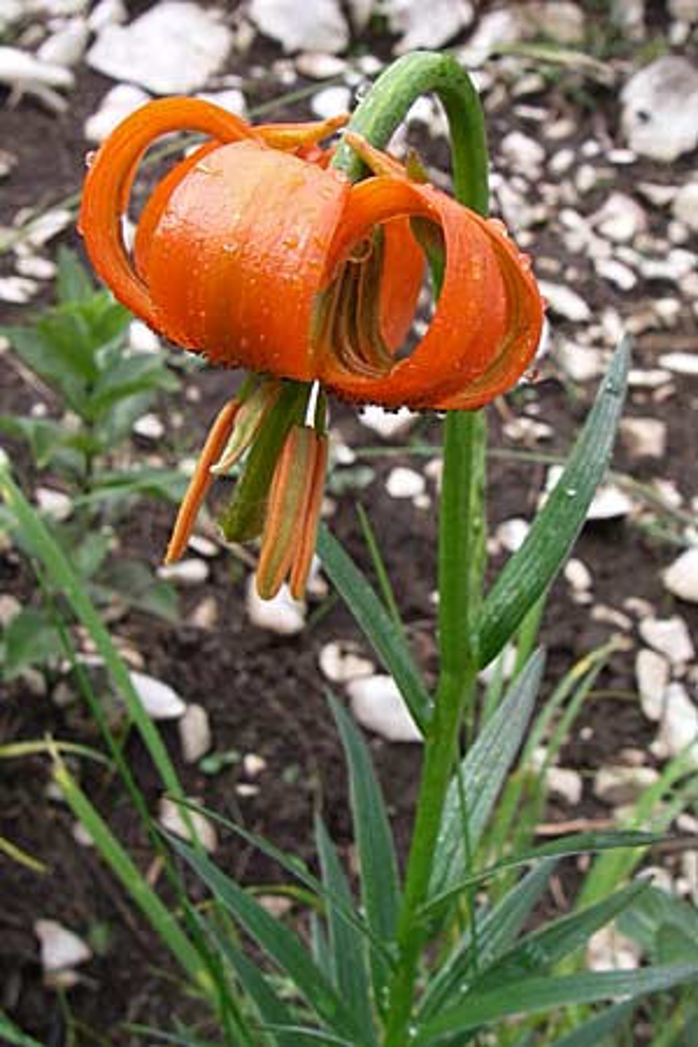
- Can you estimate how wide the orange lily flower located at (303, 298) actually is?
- 5.1 centimeters.
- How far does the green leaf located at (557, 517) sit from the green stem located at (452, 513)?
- 2.0 centimeters.
